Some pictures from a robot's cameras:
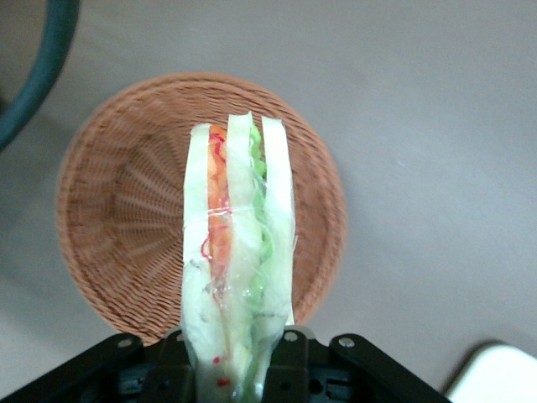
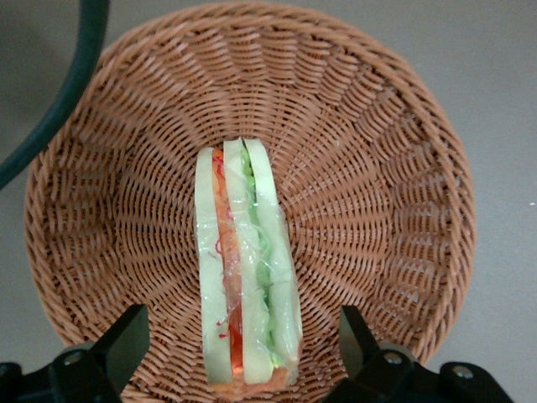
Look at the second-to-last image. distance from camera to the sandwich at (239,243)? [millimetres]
130 mm.
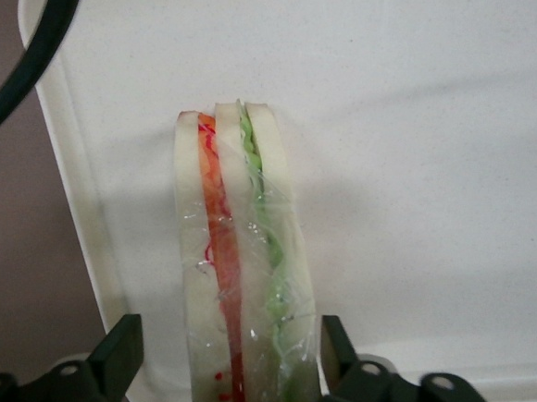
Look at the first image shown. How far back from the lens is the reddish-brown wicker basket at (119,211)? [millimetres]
369 mm.
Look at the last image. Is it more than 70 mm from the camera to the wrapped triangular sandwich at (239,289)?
Yep.
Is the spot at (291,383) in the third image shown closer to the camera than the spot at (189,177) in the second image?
Yep.
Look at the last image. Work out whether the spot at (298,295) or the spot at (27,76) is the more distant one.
The spot at (27,76).
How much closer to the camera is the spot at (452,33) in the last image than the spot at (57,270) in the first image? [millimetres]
227 mm.
